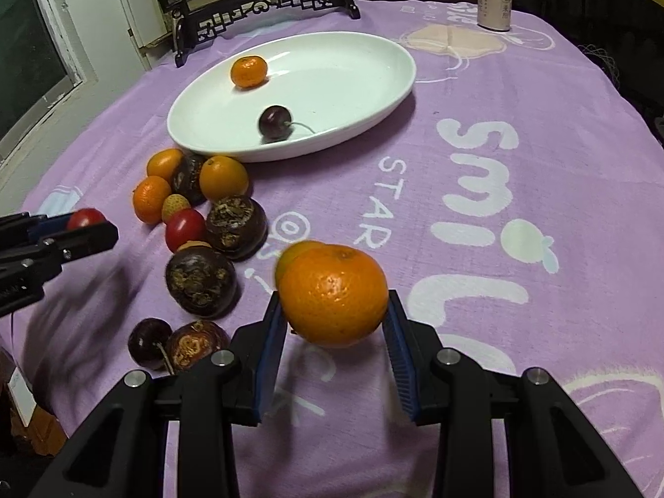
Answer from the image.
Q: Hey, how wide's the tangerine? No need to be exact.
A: 40 mm
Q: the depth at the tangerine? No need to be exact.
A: 99 mm
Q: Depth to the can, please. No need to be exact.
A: 387 mm
